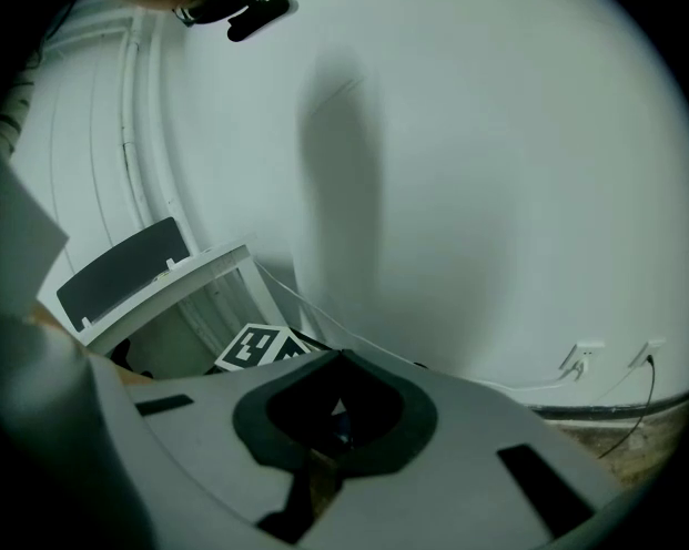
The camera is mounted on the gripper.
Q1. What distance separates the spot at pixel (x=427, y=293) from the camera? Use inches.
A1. 14.1 inches

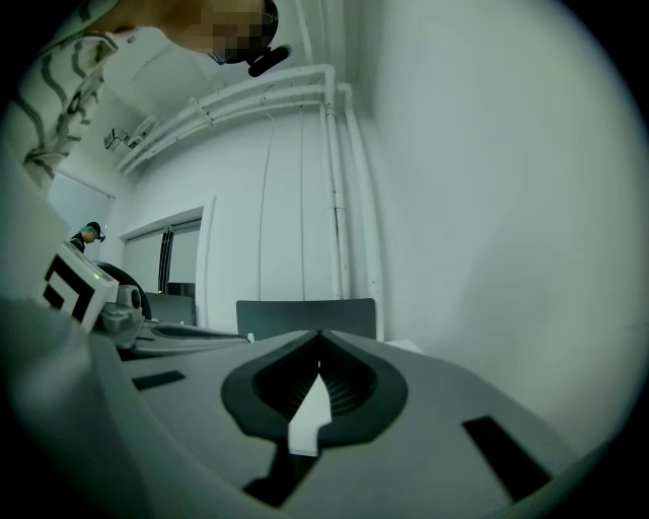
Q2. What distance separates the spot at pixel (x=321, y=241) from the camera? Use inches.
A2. 37.7 inches

